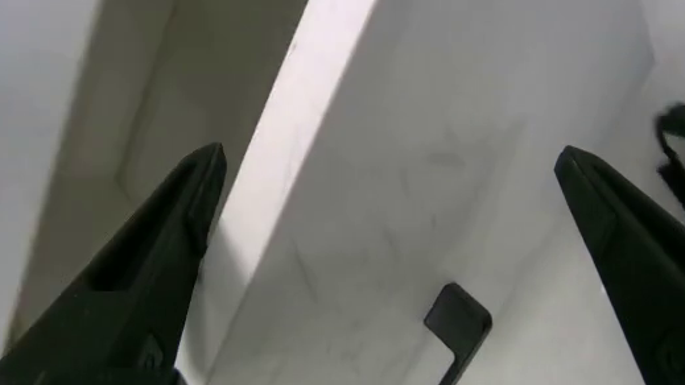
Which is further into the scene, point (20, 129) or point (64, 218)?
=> point (64, 218)
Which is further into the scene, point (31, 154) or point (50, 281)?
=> point (50, 281)
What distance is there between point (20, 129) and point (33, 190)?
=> about 1.0 inches
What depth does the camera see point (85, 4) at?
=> about 5.7 inches
